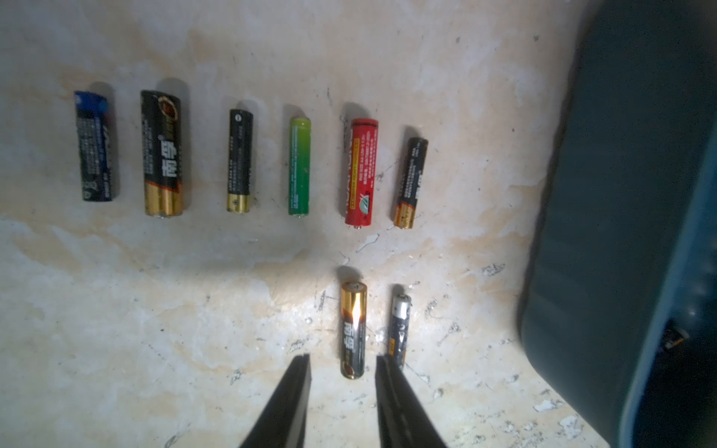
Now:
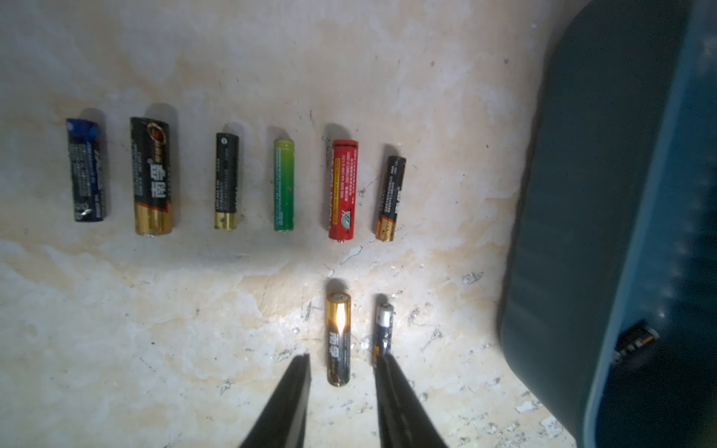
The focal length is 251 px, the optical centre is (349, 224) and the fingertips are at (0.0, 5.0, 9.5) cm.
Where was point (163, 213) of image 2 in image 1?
[174, 193]
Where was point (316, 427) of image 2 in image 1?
[328, 420]
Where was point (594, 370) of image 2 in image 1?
[639, 367]
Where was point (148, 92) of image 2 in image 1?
[159, 66]
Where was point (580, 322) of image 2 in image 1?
[621, 315]
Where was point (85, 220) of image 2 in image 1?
[93, 199]
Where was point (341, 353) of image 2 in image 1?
[356, 344]
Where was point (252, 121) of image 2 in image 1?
[267, 98]
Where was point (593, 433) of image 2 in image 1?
[630, 433]
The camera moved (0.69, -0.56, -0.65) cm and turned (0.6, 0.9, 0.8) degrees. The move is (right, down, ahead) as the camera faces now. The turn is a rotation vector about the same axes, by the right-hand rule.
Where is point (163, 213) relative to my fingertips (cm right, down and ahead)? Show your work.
Match in image 1: (174, 193)
Lens distortion: small, but non-square pixels can throw off triangulation
Depth ≈ 11.6 cm
Right of the camera = (x − centre x) × depth ÷ focal length = (163 − 349) × 11.6 ÷ 251 = -8.6 cm
Down from the camera = (y − centre y) × depth ÷ focal length = (213 − 224) × 11.6 ÷ 251 = -0.5 cm
From the fingertips = (right, down, depth) − fingertips = (-8.6, -0.5, 11.6) − (0.0, 5.0, 9.5) = (-8.6, -5.5, 2.1) cm
Between the fingers? no
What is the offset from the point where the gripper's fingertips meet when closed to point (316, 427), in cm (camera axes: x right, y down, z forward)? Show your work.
Match in image 1: (328, 420)
Lens distortion: small, but non-square pixels can throw off triangulation
Depth ≈ 15.9 cm
Right of the camera ≈ -2.1 cm
Down from the camera ≈ 12.1 cm
From the fingertips = (right, down, depth) − fingertips = (-2.1, 12.1, 15.9) − (0.0, 5.0, 9.5) = (-2.1, 7.1, 6.4) cm
Between the fingers? no
